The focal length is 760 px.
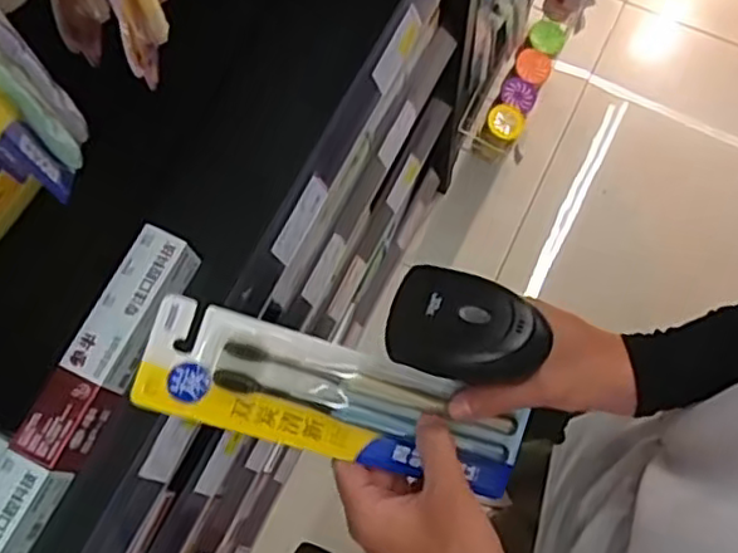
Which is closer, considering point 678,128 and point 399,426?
point 399,426

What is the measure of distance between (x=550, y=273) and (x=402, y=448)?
1.258 m

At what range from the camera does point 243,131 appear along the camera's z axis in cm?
89.0

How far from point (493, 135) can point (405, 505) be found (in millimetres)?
1006

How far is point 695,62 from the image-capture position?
1.714 m

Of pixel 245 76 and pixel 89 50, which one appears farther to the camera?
pixel 245 76

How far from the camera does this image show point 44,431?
26.02 inches

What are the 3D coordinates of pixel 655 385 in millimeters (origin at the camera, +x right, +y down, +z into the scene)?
(173, 66, 452)

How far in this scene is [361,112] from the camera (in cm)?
81.0

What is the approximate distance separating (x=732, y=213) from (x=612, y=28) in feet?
1.645

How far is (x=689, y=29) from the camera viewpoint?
1.653 m

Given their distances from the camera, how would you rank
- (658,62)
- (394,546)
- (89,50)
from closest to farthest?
(394,546) → (89,50) → (658,62)

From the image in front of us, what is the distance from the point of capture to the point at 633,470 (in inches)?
19.74

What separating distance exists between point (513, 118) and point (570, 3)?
304 mm

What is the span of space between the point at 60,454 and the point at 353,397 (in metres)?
0.340

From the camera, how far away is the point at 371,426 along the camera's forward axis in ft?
1.474

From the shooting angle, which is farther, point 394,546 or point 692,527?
point 394,546

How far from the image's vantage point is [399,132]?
1.026 metres

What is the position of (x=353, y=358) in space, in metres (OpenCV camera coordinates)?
(-0.009, 0.049, 0.450)

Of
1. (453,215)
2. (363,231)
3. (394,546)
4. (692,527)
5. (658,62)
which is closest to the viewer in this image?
(692,527)

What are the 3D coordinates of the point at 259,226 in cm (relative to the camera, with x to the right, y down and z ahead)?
(-12.8, -5.8, 89.7)

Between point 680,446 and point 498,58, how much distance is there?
3.248 ft

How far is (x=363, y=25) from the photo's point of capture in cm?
93.4
